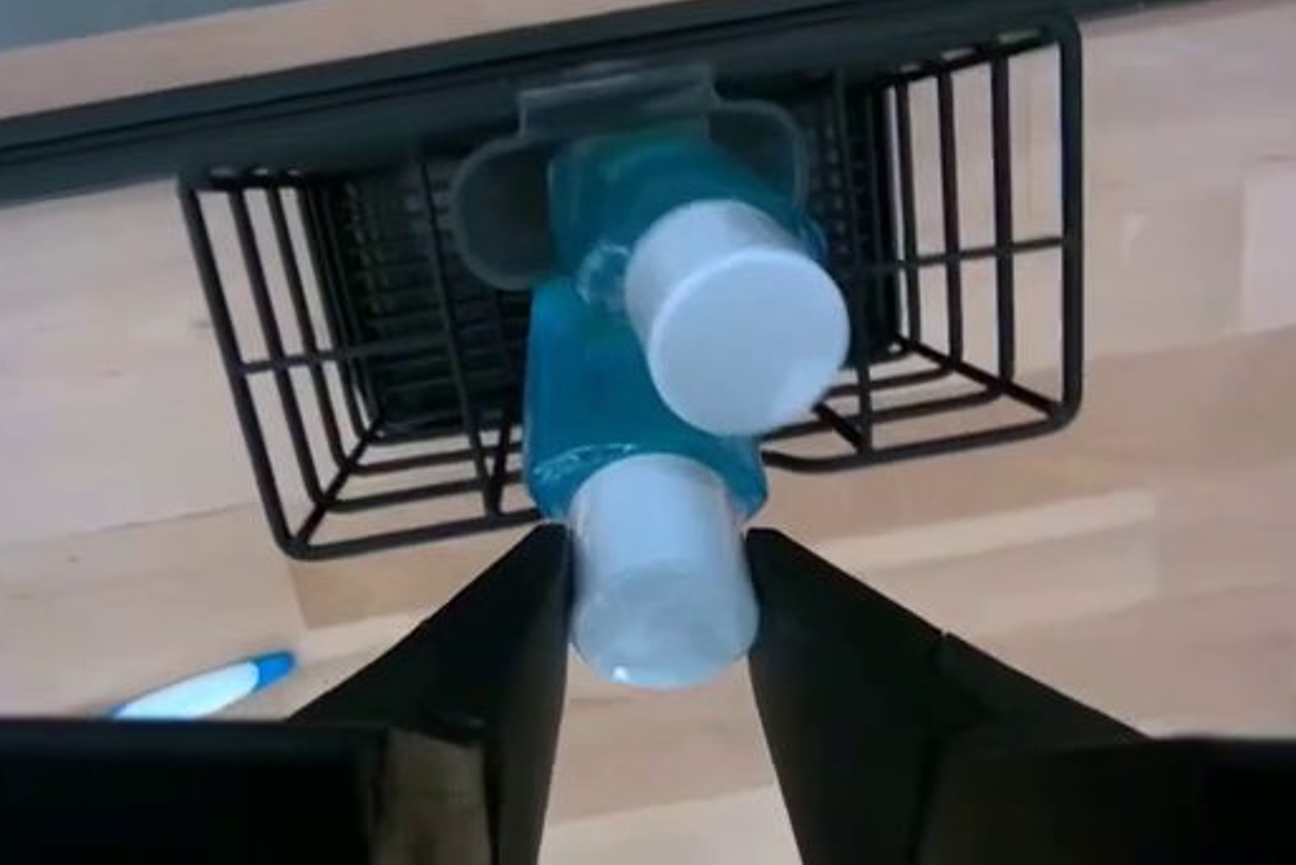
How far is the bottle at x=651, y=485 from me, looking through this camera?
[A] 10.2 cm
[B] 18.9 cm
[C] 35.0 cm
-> [A] 10.2 cm
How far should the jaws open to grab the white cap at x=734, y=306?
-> 2.1 cm
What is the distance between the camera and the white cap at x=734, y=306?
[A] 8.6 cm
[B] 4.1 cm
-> [A] 8.6 cm
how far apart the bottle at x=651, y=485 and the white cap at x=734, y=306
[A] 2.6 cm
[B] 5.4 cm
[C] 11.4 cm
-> [A] 2.6 cm
